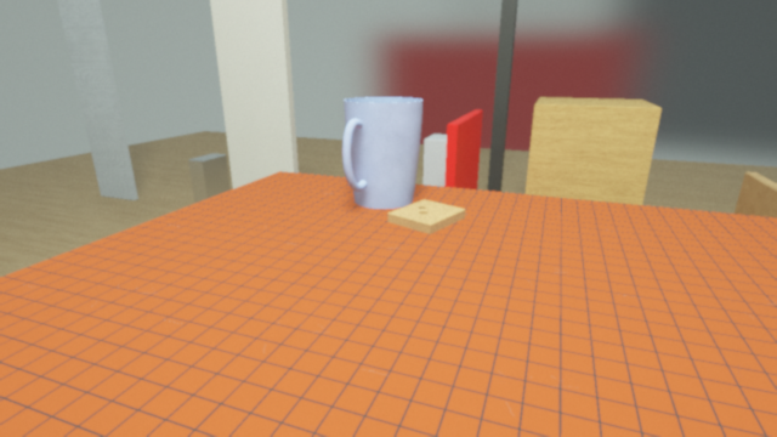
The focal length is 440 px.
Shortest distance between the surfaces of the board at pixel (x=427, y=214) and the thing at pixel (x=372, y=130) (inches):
0.8
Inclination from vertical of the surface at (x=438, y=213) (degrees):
89
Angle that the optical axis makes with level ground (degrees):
19
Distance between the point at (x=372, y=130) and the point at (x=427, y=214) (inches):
4.6
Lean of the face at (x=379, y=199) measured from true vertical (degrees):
7
